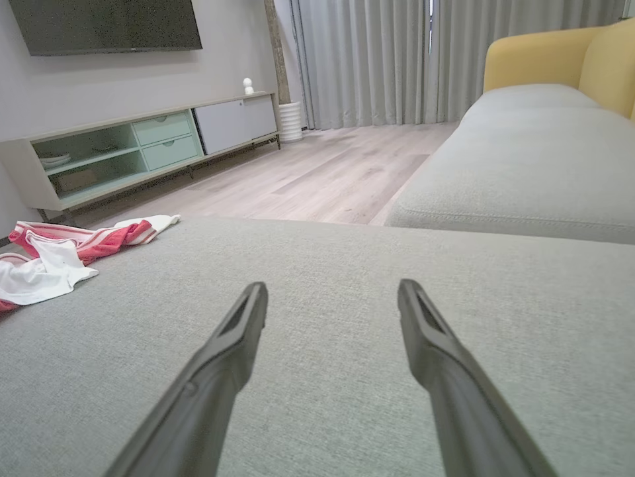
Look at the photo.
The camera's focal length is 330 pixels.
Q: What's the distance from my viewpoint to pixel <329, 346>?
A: Its depth is about 234 mm.
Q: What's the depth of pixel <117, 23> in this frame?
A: 2085 mm or so.
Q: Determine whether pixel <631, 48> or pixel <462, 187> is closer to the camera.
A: Pixel <462, 187>.
